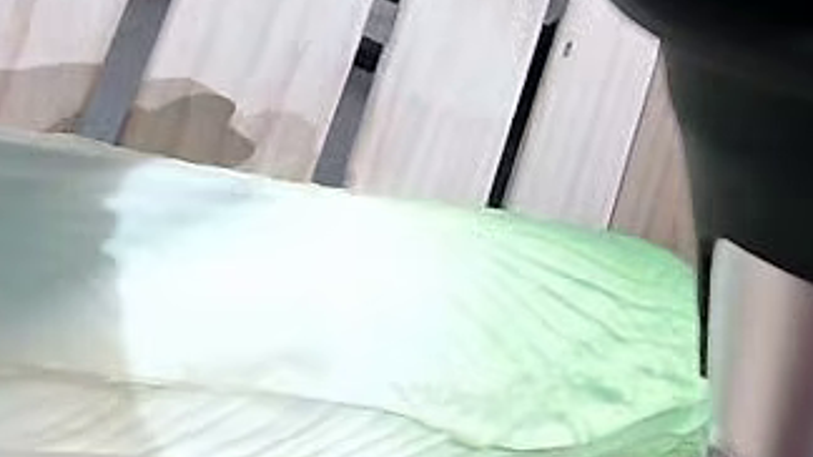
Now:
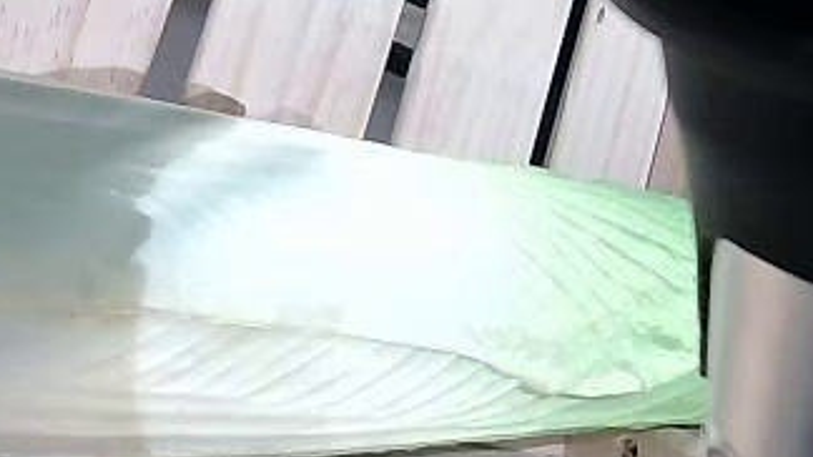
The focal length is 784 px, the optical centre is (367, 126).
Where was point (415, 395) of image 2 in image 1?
[334, 451]
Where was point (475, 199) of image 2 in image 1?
[414, 244]
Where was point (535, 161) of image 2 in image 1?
[494, 198]
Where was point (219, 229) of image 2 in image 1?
[128, 282]
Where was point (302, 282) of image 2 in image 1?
[216, 336]
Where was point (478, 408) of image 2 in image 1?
out of view
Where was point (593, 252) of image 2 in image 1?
[534, 299]
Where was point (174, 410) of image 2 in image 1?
out of view
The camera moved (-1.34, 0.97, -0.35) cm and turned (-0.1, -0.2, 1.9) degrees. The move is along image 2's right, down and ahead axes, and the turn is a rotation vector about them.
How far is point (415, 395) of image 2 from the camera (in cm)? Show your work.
Same point in image 1: (334, 451)
Lens distortion: small
With the camera's turn undone = (334, 451) rotated by (0.1, 0.2, -1.9) degrees = (348, 450)
Shift in x = 348 - 415 = -67 px
Pixels from centre = 348 - 367 = -19 px
Depth = (focal length * move right - pixels from centre * move ahead) / shift = (784 * (-1.34) - (-19) * (-0.35)) / (-67) = (-1050.56 - 6.65) / (-67) = -1057.21 / (-67) = 15.8 cm
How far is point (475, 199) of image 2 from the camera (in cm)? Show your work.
Same point in image 1: (414, 244)
Lens distortion: small
With the camera's turn undone = (414, 244) rotated by (0.1, 0.2, -1.9) degrees = (421, 241)
Shift in x = 421 - 475 = -54 px
Pixels from centre = 421 - 367 = 54 px
Depth = (focal length * move right - pixels from centre * move ahead) / shift = (784 * (-1.34) - 54 * (-0.35)) / (-54) = (-1050.56 - (-18.9)) / (-54) = -1031.66 / (-54) = 19.1 cm
